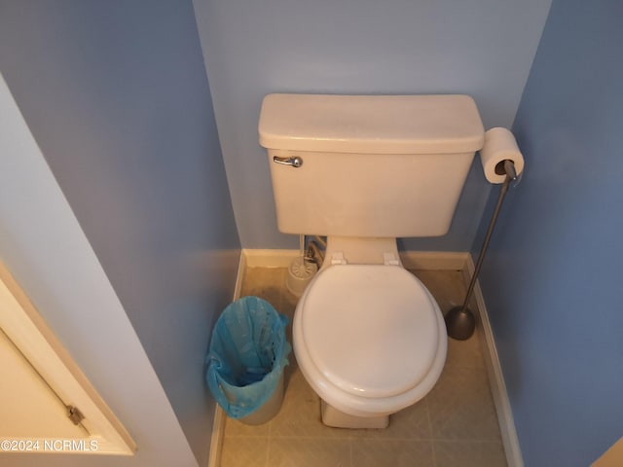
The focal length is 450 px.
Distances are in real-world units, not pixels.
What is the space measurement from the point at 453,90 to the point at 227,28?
0.60 meters

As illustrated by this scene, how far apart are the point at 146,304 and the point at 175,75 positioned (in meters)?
0.49

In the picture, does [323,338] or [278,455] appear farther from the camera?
[278,455]

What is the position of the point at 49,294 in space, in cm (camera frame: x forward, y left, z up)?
(67, 40, -9)

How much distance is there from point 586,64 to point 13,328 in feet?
3.89

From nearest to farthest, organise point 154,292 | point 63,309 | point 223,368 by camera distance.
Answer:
point 63,309
point 154,292
point 223,368

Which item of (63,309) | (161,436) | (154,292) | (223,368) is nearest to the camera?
(63,309)

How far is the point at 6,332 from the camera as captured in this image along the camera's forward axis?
747mm

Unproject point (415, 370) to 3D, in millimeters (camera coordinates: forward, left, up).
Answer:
(1018, -236, -311)

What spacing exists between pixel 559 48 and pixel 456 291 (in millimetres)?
915

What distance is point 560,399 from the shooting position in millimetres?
1008

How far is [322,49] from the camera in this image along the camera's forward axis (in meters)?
1.11

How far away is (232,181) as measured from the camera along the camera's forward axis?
145 cm

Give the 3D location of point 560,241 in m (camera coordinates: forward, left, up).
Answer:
(1.02, -0.57, -0.02)

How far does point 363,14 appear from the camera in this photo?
41.1 inches

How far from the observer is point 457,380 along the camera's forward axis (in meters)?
1.45

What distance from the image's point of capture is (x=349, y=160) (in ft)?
3.63

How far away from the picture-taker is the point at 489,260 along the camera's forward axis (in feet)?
4.85

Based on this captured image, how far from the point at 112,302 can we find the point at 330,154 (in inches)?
24.4

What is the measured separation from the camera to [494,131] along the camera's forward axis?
113 cm

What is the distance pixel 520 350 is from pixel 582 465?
13.8 inches

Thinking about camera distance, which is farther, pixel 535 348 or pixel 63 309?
pixel 535 348

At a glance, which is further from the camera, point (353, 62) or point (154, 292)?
point (353, 62)
